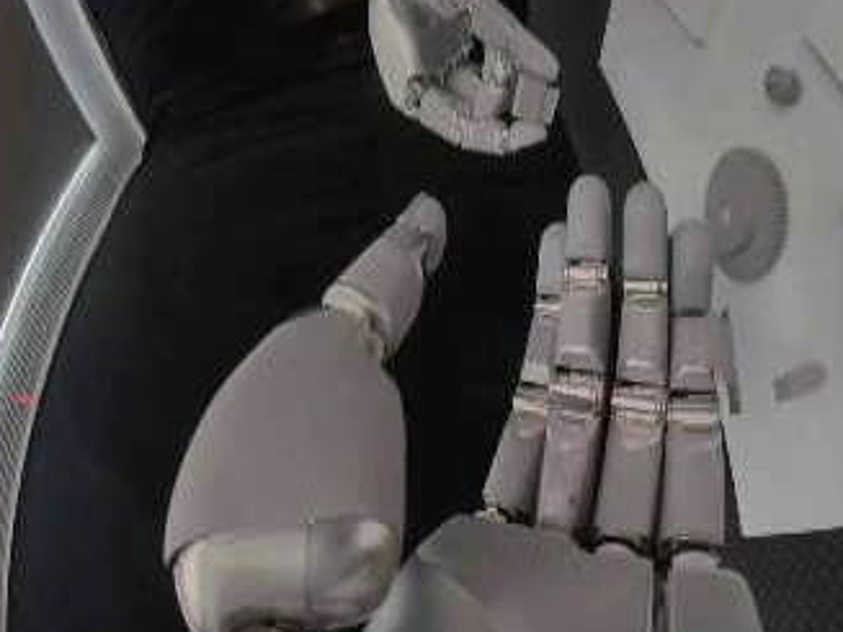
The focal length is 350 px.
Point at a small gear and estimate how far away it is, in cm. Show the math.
Position in the image: (746, 194)
Edge pixels: (747, 148), (747, 282)
Span in the image = 282 − 148 = 134 px
True span ≈ 6.0 cm
Distance = focal length × true span / span in the image = 350 × 6.0 / 134 = 15.7 cm
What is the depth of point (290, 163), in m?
1.014
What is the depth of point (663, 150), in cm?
24.5
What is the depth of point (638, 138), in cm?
28.5
